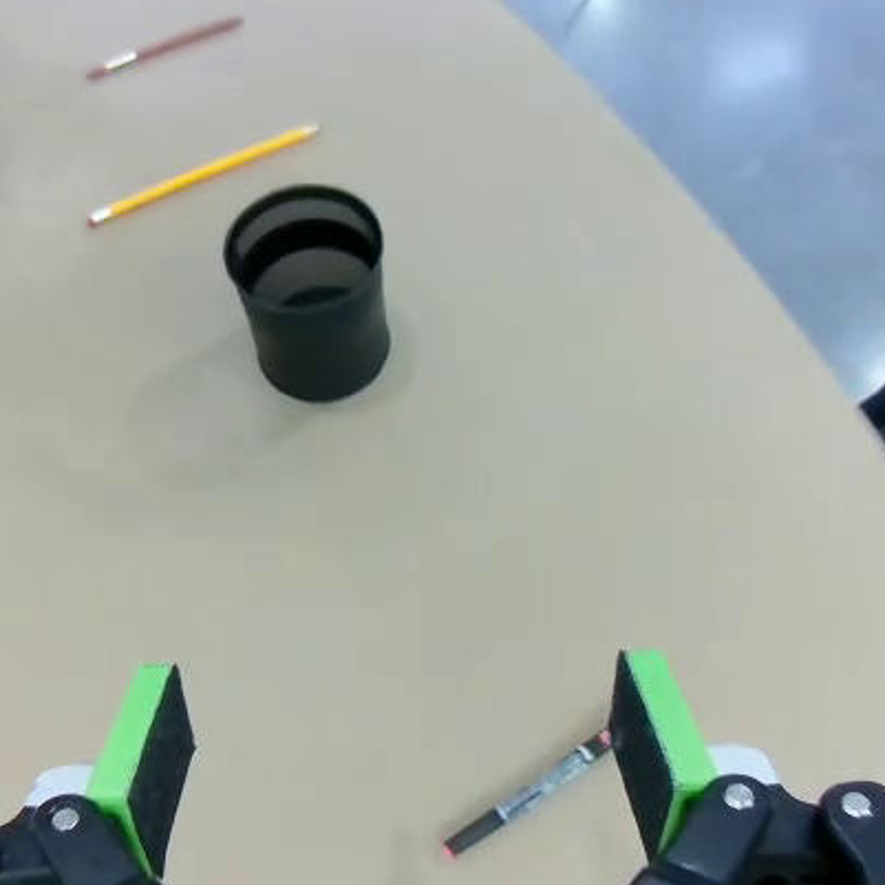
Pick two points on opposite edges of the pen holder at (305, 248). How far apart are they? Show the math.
Real size ≈ 12.3 cm
Edge pixels: (299, 186), (315, 399)
Apparent size = √((315 − 299)² + (399 − 186)²) = 214 px
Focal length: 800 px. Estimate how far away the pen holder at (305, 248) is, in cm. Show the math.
Distance from the camera = focal length × real size ÷ apparent size = 800 × 12.3 ÷ 214 = 46.0 cm
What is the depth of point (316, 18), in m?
0.620
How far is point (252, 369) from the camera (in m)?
0.486
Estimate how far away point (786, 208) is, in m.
1.709
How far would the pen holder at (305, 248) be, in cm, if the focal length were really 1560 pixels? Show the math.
Distance from the camera = focal length × real size ÷ apparent size = 1560 × 12.3 ÷ 214 = 89.7 cm
